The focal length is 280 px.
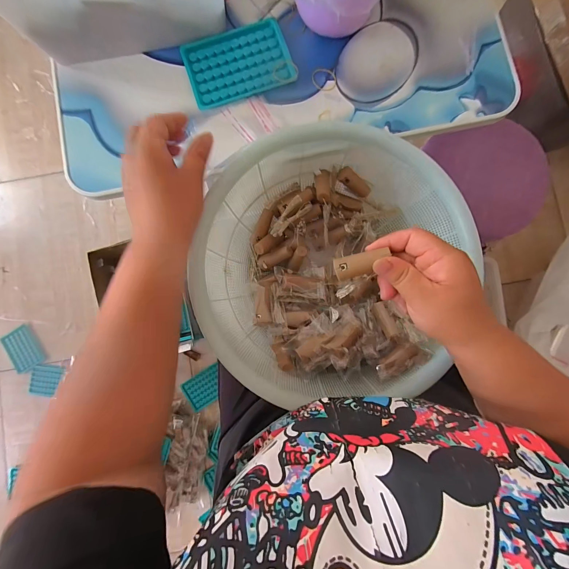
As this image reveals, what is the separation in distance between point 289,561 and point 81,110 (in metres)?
0.531

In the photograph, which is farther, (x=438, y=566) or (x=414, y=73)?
(x=414, y=73)

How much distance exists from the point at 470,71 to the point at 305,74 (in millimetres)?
213

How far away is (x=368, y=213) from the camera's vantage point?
415 millimetres

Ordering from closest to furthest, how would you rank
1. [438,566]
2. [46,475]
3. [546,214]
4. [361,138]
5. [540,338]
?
[438,566] → [46,475] → [361,138] → [540,338] → [546,214]

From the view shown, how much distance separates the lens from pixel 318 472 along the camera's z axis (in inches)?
7.97

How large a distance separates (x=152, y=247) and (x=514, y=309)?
1056 mm

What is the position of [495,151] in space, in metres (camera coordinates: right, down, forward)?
(0.472, -0.297, 0.625)

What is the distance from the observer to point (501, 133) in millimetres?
619

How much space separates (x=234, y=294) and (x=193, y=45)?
0.337m

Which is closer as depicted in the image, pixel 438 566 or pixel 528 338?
pixel 438 566

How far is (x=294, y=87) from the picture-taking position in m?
0.369

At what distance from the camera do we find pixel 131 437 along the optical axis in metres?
0.229

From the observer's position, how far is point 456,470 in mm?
185

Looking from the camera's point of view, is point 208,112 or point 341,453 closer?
point 341,453

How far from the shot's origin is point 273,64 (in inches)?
14.52

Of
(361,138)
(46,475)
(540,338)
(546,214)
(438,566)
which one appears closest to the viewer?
(438,566)

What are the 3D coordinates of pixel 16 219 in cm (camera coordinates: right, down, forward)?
(-91.1, -22.3, 95.4)

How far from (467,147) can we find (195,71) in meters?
0.600

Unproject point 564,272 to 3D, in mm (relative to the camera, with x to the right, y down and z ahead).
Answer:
(718, -30, 717)

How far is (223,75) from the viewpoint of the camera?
1.212 ft

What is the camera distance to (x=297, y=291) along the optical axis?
1.247 feet

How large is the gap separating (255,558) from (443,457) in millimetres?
137
